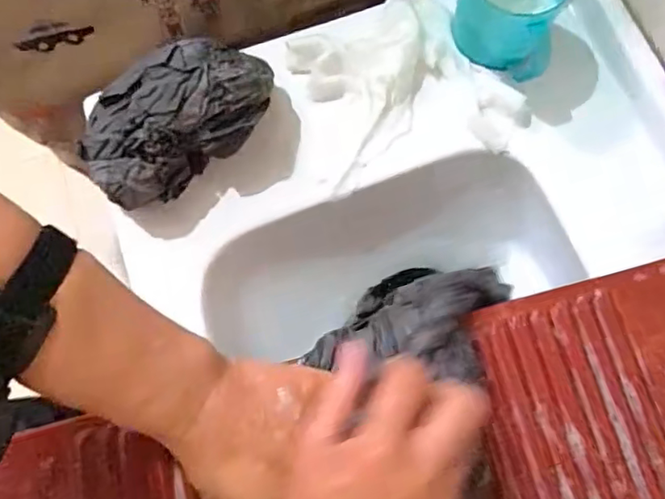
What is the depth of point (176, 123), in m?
0.403
